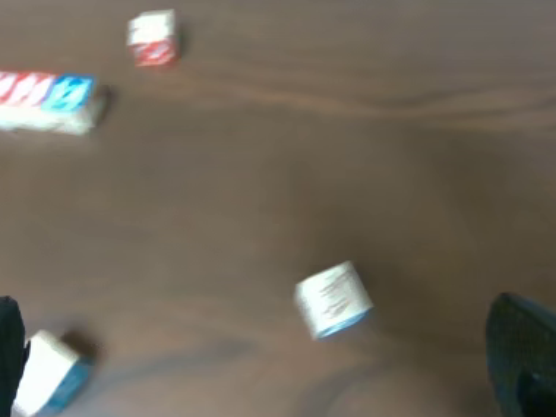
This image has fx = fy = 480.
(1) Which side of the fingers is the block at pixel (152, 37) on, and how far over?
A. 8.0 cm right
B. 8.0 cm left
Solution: B
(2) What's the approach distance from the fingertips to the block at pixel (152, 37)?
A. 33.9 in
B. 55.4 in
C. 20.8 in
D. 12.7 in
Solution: D
